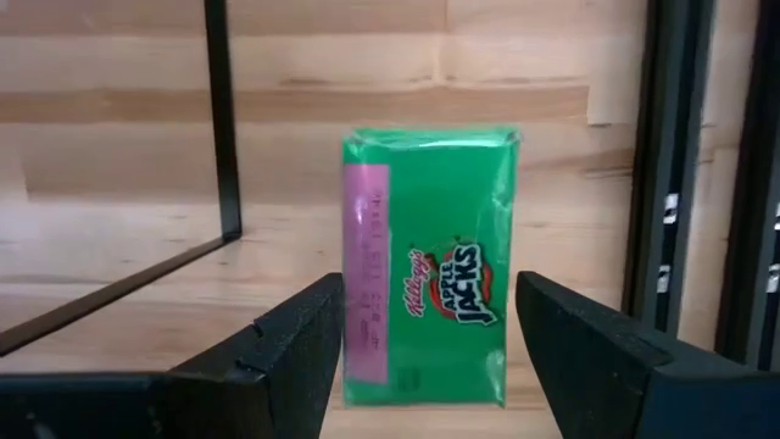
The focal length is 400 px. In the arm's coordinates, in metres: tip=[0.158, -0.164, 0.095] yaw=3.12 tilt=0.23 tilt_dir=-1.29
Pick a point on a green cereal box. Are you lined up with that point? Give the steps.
Green cereal box: at (429, 177)
Going straight down, the gripper lands at: (436, 287)
Error right in the picture ≈ -0.003 m
Error up in the picture ≈ 0.030 m
Picture right, in the arm's axes = (cos(yaw), sin(yaw)) = (cos(3.12), sin(3.12)) = (-1.000, 0.022)
Picture up, in the arm's axes = (-sin(yaw), cos(yaw)) = (-0.022, -1.000)
Move = error right × picture right + error up × picture up = -0.003 × (-1.000, 0.022) + 0.030 × (-0.022, -1.000) = (0.002, -0.030) m
Goal = tip + move = (0.158, -0.164) + (0.002, -0.030) = (0.160, -0.194) m
Distance to move = √(0.002² + (-0.030)²) = 0.030 m
Lined up (within 0.02 m)? 0.030 ≥ 0.02, so no
